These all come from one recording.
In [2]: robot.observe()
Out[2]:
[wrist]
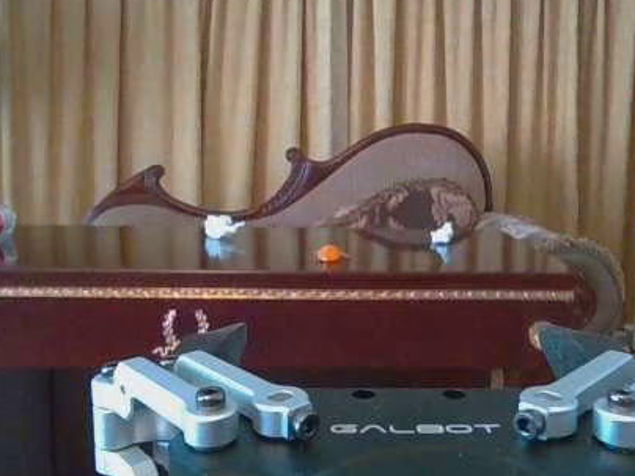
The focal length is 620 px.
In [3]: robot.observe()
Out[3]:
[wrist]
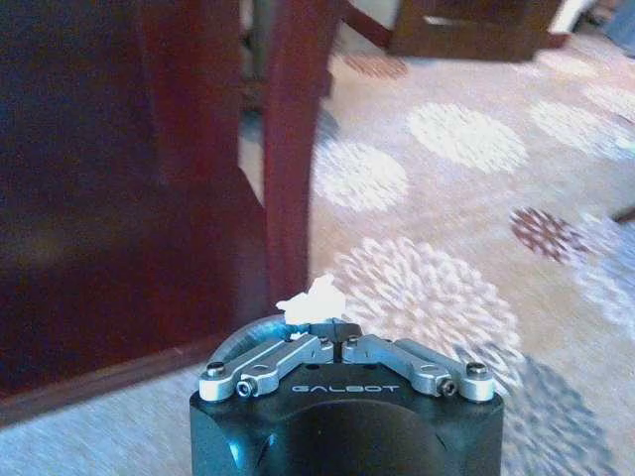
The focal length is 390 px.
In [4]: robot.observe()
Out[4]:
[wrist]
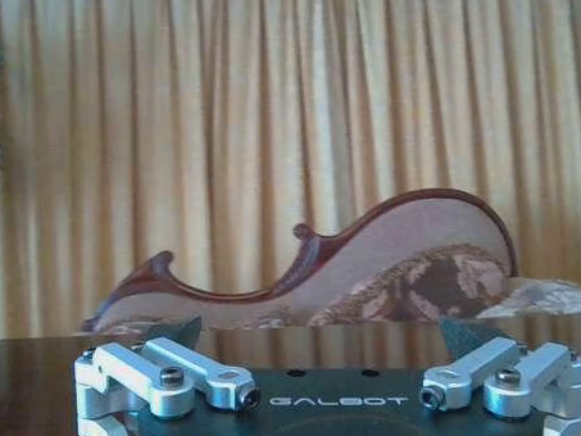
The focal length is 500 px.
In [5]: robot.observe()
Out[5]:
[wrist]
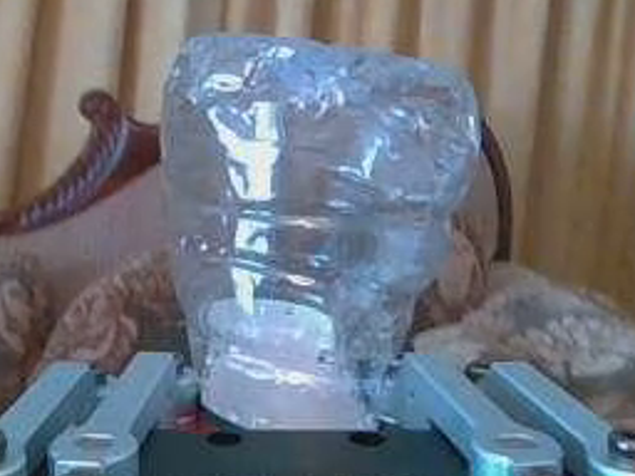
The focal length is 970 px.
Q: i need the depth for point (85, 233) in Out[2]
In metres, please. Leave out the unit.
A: 1.25
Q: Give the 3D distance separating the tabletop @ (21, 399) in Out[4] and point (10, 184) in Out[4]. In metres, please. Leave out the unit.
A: 2.44
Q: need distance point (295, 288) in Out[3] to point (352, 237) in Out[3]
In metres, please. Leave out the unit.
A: 0.34
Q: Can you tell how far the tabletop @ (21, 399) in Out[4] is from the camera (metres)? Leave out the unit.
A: 0.52
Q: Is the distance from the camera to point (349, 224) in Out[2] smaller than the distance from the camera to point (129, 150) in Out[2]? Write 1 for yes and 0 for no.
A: 1
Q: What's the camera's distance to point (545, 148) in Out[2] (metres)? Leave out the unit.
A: 3.06
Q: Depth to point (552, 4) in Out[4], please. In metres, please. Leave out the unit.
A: 2.49
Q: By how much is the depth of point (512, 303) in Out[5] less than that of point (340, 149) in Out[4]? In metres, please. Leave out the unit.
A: 0.89
